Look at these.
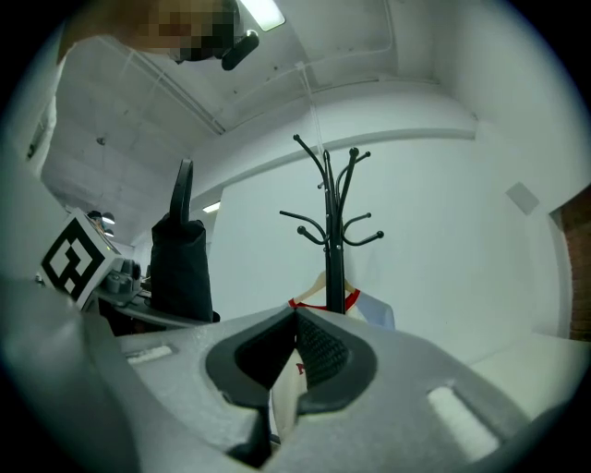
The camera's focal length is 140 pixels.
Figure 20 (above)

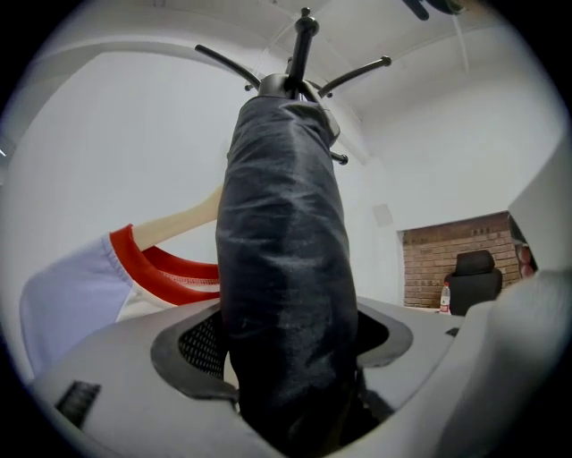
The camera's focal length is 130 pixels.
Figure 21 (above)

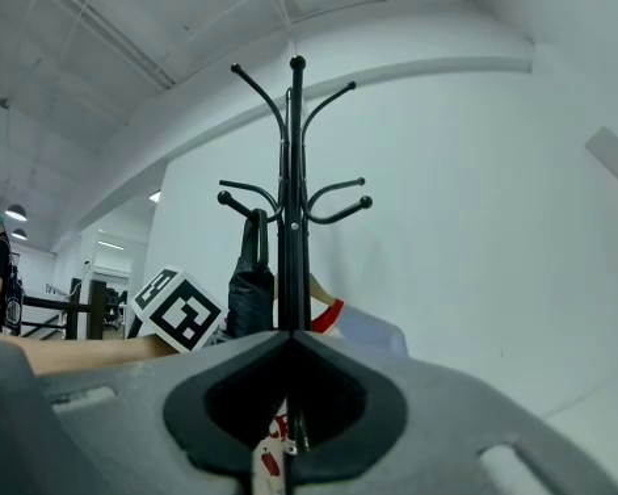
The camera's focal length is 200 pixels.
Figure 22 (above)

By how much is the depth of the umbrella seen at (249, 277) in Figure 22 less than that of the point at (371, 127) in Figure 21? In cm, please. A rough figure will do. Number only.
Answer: 113
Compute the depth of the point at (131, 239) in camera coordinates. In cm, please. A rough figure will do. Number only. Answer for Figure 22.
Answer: 345
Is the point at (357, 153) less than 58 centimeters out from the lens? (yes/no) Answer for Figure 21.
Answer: No.
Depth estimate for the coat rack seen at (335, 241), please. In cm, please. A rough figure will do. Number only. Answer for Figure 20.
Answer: 40
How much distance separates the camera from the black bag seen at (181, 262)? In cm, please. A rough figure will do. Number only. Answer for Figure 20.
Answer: 12
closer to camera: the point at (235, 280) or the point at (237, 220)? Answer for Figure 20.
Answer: point at (235, 280)
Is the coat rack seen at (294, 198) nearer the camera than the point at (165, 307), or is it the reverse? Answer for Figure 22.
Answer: point at (165, 307)
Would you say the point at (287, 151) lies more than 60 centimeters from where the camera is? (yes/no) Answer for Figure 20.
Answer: Yes.
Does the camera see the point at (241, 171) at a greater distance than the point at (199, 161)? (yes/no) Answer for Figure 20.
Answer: No.
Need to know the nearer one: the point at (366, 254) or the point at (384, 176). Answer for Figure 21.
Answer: point at (366, 254)
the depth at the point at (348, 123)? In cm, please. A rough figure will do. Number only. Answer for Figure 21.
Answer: 116
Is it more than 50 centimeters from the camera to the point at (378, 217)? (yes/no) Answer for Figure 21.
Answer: Yes.
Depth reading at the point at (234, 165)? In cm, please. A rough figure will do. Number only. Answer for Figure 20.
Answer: 143
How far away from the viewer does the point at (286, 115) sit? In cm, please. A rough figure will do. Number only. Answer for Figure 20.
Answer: 137
